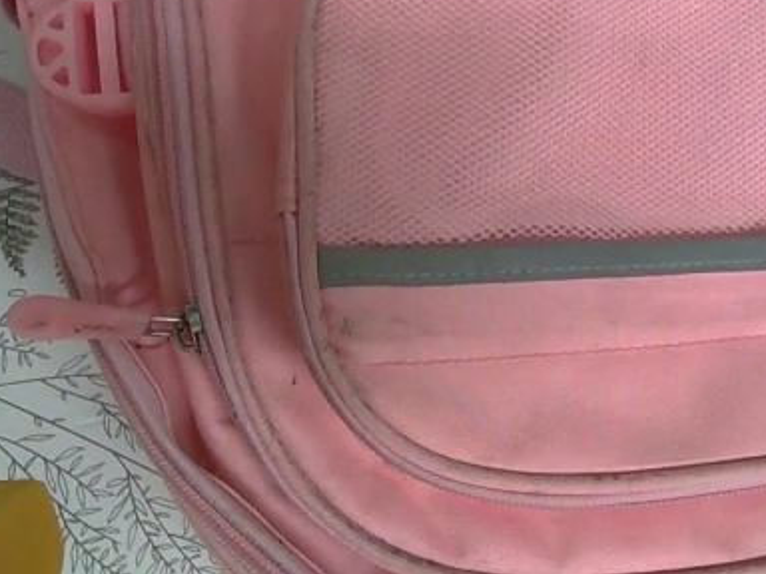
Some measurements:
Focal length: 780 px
Which way should the bag at [539, 164] slide to get closer to the centre of the photo, right or left?
=> left
Hit the bag at [539, 164] from its right side, as seen in the image: would it move toward the picture's middle?
=> yes
